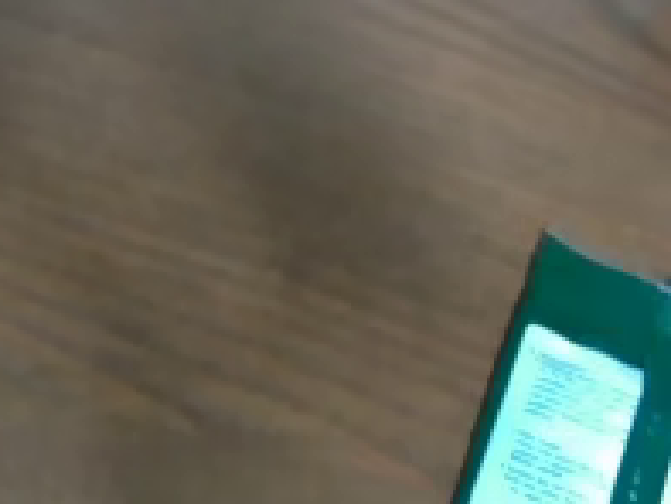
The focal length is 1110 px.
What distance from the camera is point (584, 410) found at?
0.43 meters

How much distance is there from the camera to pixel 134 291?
414 mm

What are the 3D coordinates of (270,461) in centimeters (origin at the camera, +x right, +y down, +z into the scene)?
(-2.4, 7.7, 39.8)

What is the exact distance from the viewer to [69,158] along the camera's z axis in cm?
43.0

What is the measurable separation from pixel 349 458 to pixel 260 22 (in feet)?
0.62

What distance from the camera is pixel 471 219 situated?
460mm

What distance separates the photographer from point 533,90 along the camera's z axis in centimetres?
49.4

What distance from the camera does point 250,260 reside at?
16.91 inches

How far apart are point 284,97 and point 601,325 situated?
15.9 cm

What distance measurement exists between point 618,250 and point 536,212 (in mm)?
39

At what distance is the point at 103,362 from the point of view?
15.74 inches

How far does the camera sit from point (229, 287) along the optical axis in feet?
1.39

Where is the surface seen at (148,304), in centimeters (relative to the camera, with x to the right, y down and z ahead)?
(-6.9, 2.0, 41.3)

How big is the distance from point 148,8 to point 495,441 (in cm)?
22.3

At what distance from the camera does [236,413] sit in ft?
1.32

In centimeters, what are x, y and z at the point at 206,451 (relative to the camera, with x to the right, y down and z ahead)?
(-4.7, 7.2, 39.5)

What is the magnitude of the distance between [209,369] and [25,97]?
128 mm
